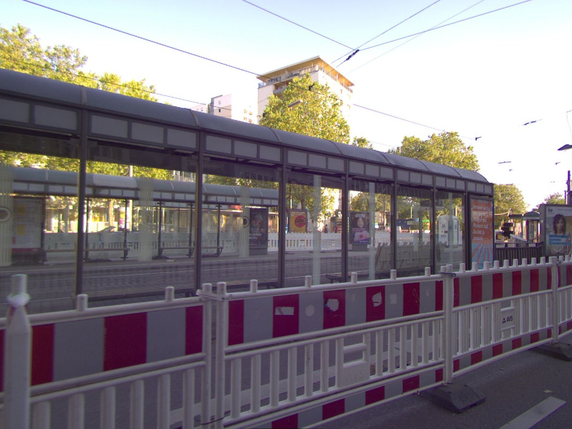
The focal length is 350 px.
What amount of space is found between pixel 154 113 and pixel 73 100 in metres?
0.92

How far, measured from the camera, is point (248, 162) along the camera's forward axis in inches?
277

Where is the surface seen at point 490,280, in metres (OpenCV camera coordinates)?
(2.08, 0.64, 3.59)

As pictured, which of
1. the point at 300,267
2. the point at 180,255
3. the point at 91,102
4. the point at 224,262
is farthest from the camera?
the point at 180,255

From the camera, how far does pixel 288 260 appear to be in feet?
48.5

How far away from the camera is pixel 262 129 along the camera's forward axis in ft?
18.3

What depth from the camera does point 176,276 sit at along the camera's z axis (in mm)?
9860

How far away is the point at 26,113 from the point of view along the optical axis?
142 inches

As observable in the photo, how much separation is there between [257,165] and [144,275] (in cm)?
527

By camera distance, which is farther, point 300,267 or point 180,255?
point 180,255

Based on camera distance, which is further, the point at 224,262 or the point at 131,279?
the point at 224,262

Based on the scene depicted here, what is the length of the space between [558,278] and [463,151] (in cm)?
6706

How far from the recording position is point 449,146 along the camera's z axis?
61260 mm

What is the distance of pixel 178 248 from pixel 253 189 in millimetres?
4024

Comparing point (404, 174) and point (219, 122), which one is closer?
point (219, 122)

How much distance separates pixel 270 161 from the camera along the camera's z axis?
219 inches

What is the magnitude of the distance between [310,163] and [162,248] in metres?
10.7

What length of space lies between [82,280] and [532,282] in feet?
31.4

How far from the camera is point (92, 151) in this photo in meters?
5.35

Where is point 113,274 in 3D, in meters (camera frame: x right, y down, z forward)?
(-4.99, 1.66, 10.08)

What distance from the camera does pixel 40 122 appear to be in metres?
3.64

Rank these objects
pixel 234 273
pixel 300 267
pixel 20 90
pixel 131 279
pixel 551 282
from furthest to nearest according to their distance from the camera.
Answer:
pixel 300 267 > pixel 234 273 > pixel 131 279 > pixel 551 282 > pixel 20 90

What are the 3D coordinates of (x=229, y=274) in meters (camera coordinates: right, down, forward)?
(-1.68, 1.72, 10.44)
